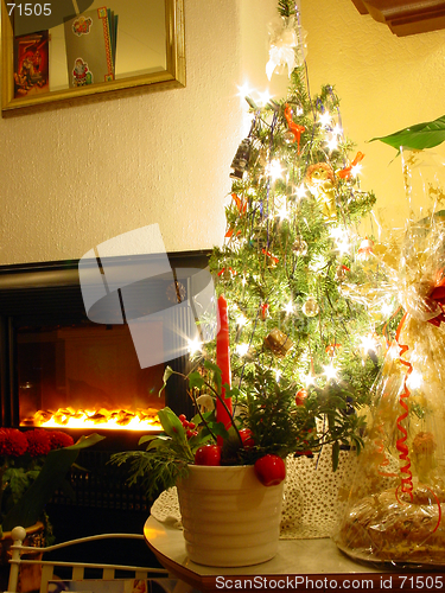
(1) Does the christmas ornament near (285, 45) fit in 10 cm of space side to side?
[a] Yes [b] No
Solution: [a]
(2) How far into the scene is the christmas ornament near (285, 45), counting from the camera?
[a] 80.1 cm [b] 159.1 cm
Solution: [b]
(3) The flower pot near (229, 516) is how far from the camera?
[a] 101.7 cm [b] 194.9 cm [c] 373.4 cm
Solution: [a]
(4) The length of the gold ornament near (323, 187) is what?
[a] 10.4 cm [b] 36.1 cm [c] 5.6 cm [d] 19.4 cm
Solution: [a]
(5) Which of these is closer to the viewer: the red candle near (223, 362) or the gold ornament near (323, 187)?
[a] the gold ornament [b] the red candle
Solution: [b]
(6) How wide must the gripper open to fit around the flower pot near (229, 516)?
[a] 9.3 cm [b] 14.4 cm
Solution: [b]
